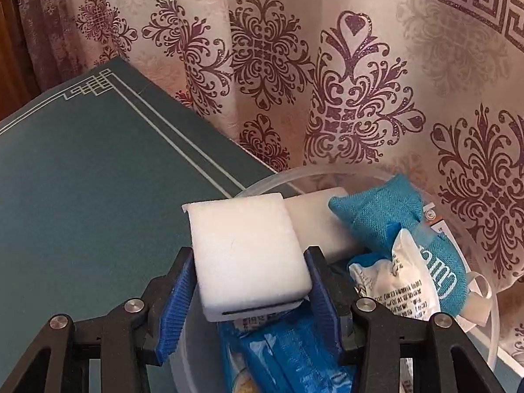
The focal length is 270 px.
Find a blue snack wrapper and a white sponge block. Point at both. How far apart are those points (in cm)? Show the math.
Blue snack wrapper: at (305, 388), depth ~ 9.0 cm
White sponge block: at (249, 255), depth ~ 10.5 cm
Offset in the image plane ~ 6.4 cm
Depth offset = 10.5 - 9.0 = 1.5 cm
Straight-line distance = sqrt(offset in the image plane**2 + depth offset**2) = sqrt(6.4**2 + 1.5**2) = 6.6 cm
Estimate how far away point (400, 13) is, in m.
0.12
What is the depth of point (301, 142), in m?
0.29
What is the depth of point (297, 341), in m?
0.10
